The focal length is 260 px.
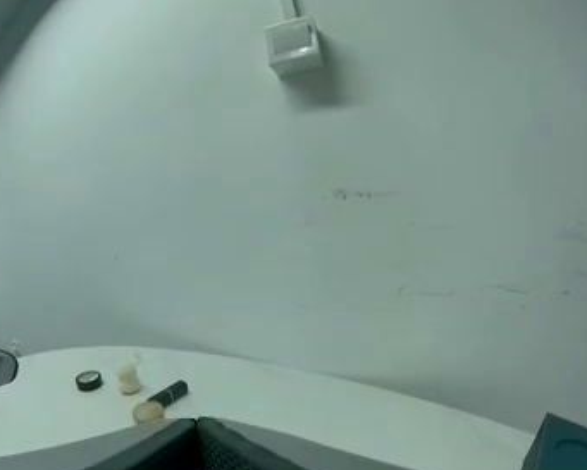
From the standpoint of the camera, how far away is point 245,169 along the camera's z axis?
50.0 centimetres

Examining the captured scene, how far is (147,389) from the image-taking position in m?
0.34

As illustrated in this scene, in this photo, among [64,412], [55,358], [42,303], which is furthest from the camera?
[42,303]

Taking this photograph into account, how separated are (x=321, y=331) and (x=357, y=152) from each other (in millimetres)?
309

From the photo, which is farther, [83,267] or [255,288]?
[83,267]

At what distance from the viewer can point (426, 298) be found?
425 millimetres

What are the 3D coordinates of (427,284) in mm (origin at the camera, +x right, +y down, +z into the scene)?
(218, 71, 425)

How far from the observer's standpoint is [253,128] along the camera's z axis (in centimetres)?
49.5

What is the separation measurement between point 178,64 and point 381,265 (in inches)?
23.45

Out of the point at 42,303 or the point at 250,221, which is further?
the point at 42,303

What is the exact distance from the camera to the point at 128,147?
577 mm

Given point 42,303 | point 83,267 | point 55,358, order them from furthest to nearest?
point 42,303 → point 83,267 → point 55,358

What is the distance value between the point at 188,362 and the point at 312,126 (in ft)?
1.68

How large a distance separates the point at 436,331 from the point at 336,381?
0.628 feet

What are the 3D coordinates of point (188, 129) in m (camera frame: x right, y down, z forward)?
(-0.209, -0.235, 0.530)

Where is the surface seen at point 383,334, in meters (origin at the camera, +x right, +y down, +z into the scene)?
(0.159, 0.160, 0.439)

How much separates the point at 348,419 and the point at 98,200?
791 mm

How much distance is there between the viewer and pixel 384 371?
1.432 ft

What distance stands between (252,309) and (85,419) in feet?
1.19

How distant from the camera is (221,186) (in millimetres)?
513

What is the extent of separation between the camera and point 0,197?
2.818 feet

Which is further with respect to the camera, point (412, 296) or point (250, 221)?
point (250, 221)

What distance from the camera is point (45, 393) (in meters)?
0.26
